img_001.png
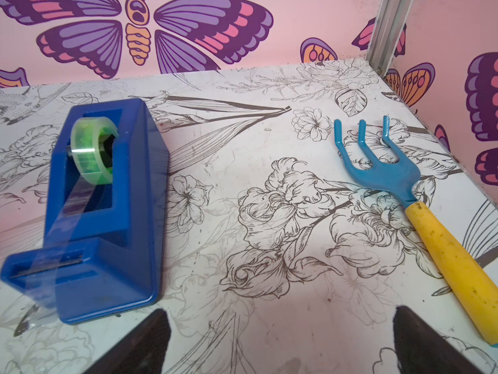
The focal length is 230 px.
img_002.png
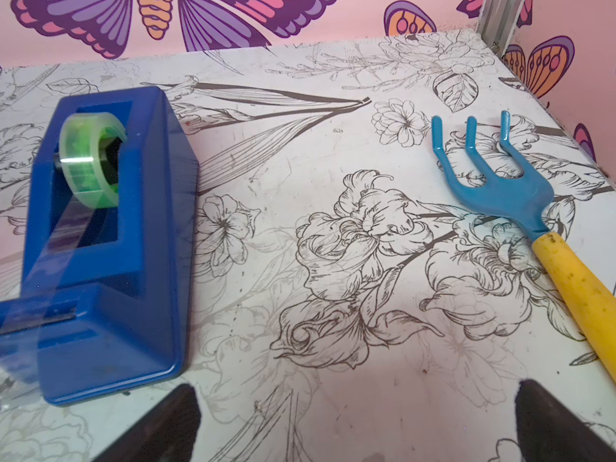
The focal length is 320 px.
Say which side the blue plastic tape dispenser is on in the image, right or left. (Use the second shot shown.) left
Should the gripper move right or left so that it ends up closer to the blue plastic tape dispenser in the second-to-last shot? left
